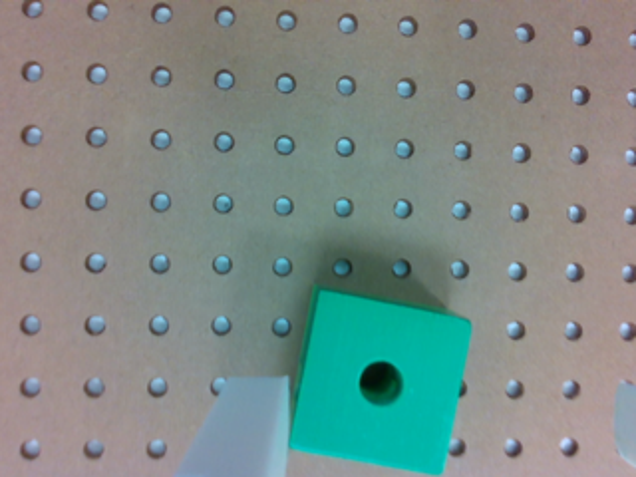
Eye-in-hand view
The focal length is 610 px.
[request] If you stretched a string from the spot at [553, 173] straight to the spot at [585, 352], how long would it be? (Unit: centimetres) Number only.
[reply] 7.9
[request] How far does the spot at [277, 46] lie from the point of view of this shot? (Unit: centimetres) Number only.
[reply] 25.1
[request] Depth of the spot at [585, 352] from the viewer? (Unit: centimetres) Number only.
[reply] 26.8
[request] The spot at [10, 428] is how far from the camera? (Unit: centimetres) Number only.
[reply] 24.7
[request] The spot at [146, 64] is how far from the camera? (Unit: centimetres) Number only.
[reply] 24.7
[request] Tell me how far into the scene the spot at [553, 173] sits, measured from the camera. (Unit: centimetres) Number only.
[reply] 26.4
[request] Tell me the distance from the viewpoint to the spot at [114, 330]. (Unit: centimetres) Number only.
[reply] 24.9
